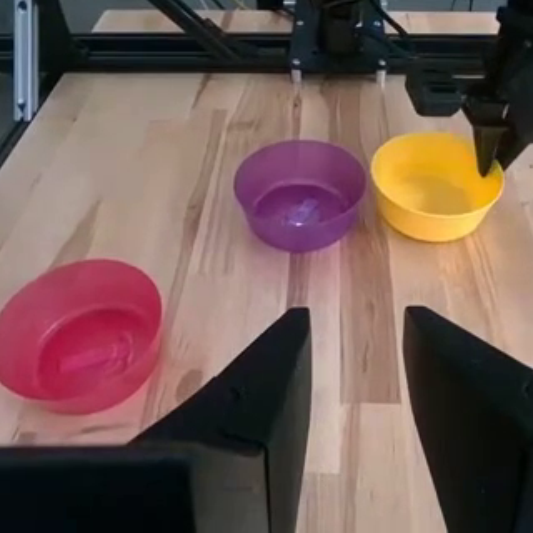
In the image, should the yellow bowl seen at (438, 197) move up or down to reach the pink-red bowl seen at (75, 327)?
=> Down
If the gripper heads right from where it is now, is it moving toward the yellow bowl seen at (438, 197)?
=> Yep
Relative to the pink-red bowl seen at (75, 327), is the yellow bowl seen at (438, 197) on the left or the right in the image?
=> Right
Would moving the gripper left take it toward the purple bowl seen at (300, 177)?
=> Yep
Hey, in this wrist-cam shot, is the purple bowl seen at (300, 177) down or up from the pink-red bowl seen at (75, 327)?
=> Up
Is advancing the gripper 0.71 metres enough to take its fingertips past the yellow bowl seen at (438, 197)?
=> Yep
